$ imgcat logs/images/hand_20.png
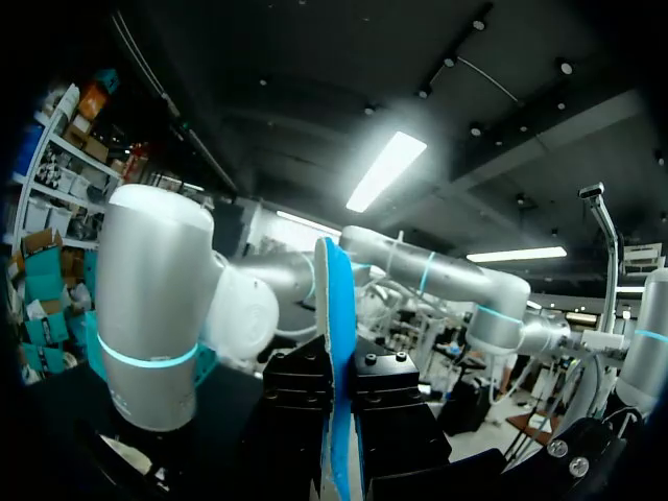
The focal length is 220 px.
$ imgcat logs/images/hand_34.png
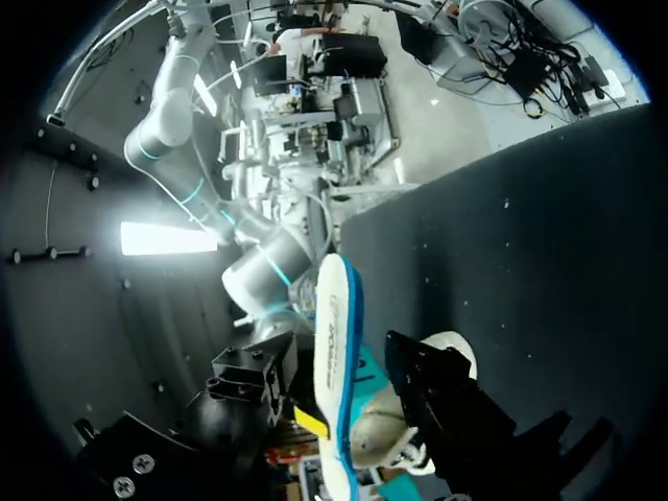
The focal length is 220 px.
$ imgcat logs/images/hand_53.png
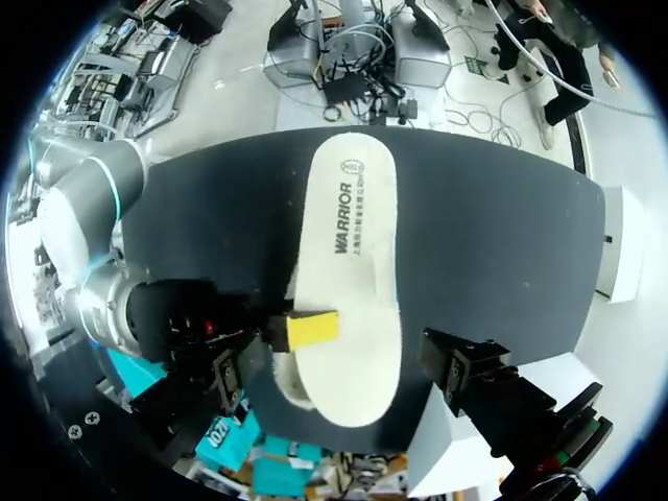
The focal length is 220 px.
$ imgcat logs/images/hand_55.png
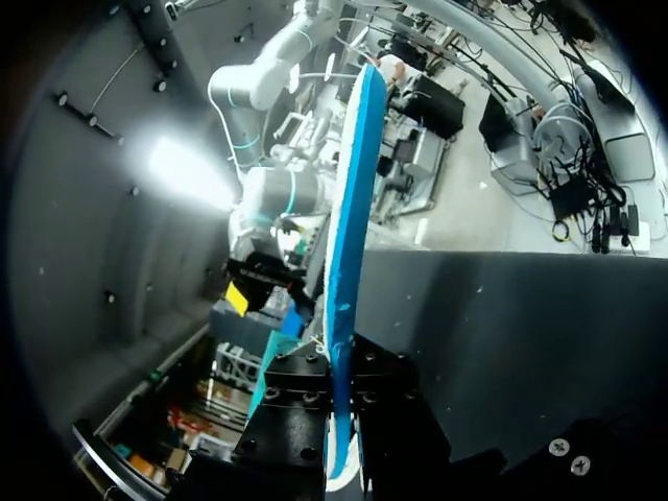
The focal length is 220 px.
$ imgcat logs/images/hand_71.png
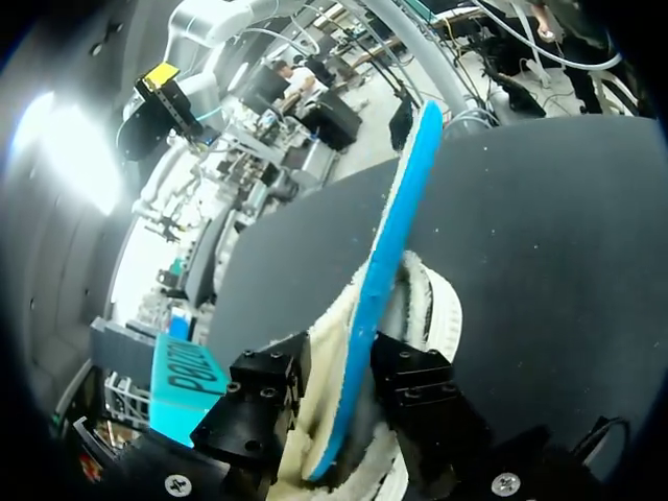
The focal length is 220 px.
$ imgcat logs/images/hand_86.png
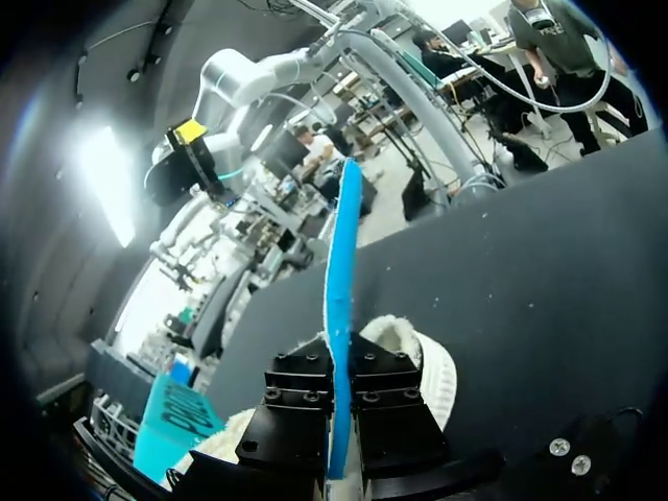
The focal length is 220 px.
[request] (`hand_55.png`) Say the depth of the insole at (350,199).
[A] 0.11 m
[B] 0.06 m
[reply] [B]
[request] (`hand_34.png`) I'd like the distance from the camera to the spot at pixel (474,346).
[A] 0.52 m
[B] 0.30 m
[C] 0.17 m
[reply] [C]
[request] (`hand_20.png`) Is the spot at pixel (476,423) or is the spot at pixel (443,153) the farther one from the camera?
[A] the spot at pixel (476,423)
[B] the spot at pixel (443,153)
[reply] [B]
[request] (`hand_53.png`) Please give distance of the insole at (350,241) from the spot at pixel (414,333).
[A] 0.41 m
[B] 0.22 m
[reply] [B]
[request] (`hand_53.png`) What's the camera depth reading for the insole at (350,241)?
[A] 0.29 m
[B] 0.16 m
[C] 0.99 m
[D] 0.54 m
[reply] [B]
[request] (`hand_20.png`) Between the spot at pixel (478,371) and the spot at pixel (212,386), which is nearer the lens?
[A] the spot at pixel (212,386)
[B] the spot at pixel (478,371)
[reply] [A]
